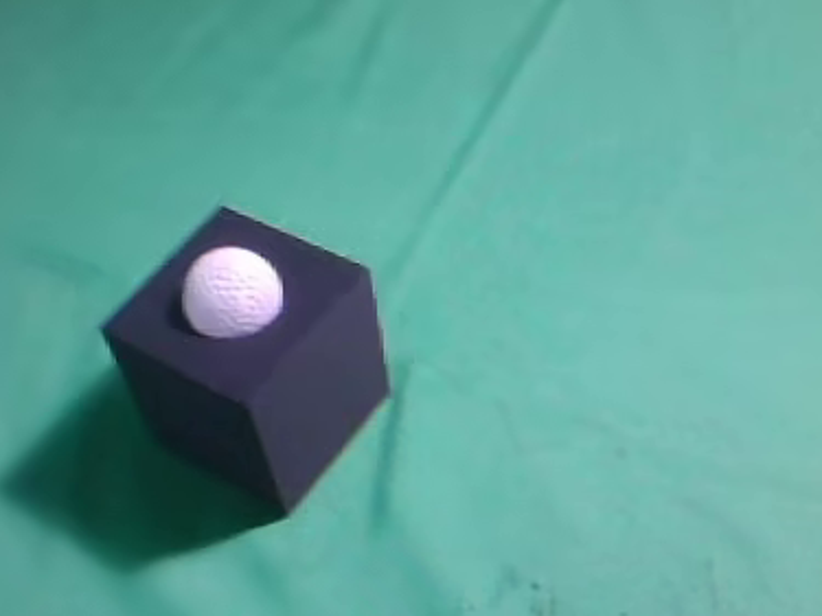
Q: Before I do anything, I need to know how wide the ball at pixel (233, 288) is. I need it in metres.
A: Somewhere near 0.040 metres.
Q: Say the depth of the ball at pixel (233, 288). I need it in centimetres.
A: 42.3 centimetres, roughly.
